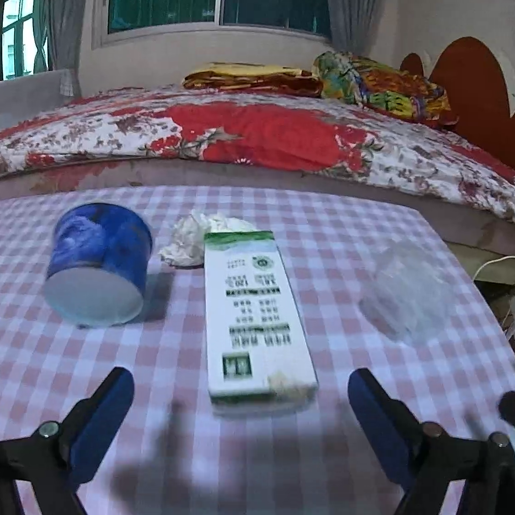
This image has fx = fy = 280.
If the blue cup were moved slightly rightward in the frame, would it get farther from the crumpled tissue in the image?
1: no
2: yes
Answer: 1: no
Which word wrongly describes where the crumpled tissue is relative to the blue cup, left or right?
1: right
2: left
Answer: 2: left
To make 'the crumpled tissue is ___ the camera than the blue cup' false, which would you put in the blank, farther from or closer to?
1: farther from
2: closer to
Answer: 2: closer to
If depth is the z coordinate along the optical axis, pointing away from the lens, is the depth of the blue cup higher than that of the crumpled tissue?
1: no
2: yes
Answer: 1: no
